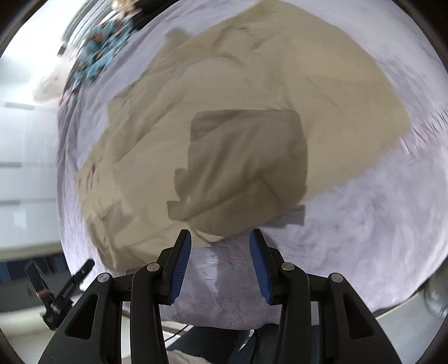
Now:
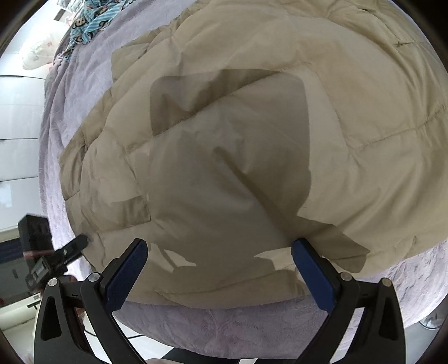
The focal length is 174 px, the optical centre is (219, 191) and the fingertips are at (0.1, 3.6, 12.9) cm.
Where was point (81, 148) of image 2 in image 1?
[92, 167]
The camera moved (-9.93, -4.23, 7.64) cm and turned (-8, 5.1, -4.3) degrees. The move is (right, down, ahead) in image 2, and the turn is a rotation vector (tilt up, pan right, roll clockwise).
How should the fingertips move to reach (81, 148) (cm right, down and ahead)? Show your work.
In image 1: (92, 167)
Lens distortion: too large to triangulate
Depth ≈ 21.2 cm
Right of the camera ≈ -22.7 cm
Down from the camera ≈ -7.0 cm
From the fingertips = (right, down, depth) − fingertips = (-22.7, -7.0, 21.2) − (0.1, 3.6, 12.9) = (-22.8, -10.6, 8.3) cm
Would the fingertips close on that exact spot? no
